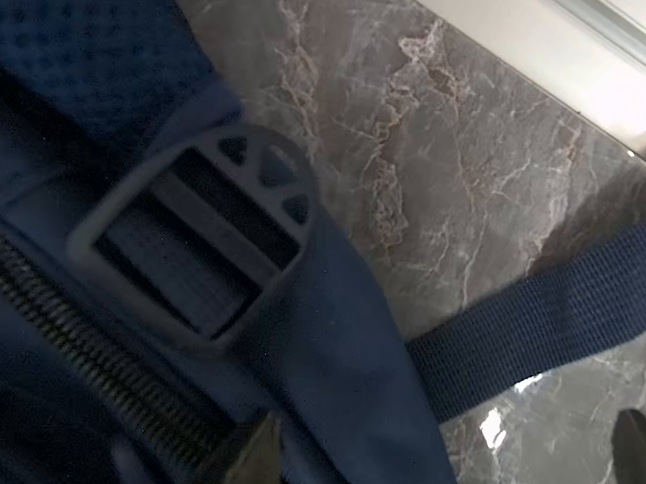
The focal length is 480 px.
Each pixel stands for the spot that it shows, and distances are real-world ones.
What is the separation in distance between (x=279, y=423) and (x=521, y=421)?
7.2 cm

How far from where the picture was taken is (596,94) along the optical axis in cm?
11.3

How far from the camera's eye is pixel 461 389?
0.449ft

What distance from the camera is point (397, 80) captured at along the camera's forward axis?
0.405 feet

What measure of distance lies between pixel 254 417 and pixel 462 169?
0.240ft

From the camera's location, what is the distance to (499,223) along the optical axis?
0.127m

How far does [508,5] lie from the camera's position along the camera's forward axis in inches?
4.46

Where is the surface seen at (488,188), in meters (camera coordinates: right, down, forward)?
(0.046, -0.013, 0.125)

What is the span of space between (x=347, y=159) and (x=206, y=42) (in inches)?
1.84

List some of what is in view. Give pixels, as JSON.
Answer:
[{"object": "zip teeth", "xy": [92, 324]}]

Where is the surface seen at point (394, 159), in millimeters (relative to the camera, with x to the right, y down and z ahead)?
(20, -21, 129)

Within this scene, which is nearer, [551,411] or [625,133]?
[625,133]

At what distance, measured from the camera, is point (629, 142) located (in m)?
0.114

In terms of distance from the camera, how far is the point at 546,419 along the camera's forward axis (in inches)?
5.42

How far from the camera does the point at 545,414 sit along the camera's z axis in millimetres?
137

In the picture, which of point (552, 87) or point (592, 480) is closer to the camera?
point (552, 87)

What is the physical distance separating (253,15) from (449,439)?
4.91 inches

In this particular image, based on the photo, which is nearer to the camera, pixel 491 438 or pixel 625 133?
pixel 625 133
